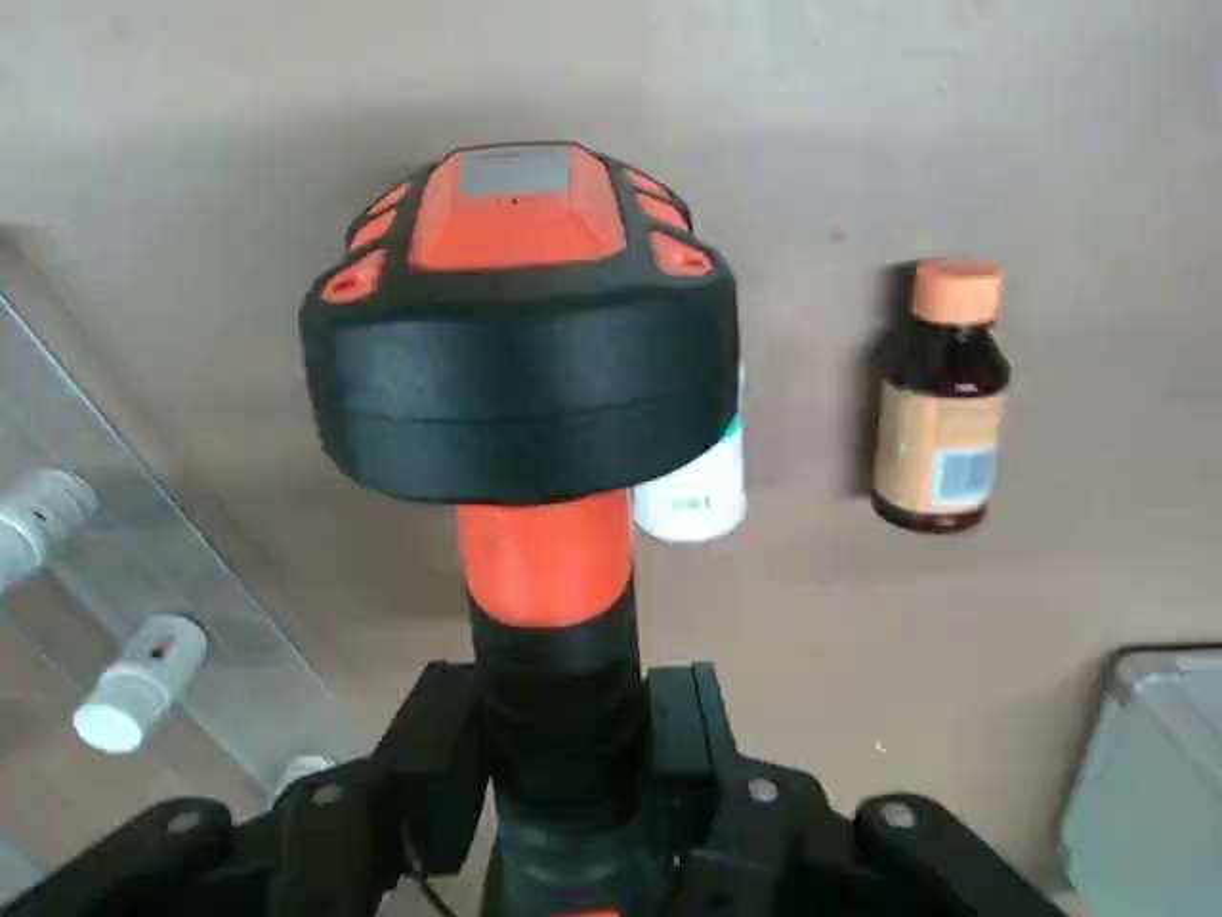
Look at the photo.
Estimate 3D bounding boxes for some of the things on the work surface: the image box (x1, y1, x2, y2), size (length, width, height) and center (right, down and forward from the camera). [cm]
brown medicine bottle: [873, 260, 1010, 533]; [9.9, 4.0, 4.3]; [12.3, -2.5, 28.0] cm

